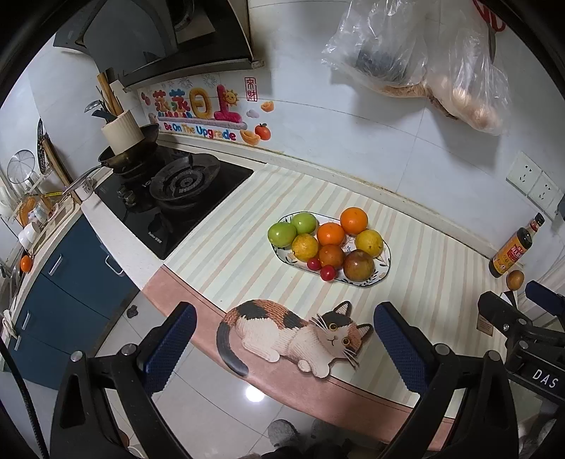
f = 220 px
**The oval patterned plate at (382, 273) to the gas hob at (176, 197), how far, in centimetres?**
57.3

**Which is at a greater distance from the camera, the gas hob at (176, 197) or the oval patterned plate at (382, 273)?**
gas hob

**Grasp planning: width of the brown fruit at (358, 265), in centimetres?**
6.6

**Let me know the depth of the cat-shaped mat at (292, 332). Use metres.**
0.390

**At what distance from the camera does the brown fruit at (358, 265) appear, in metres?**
0.403

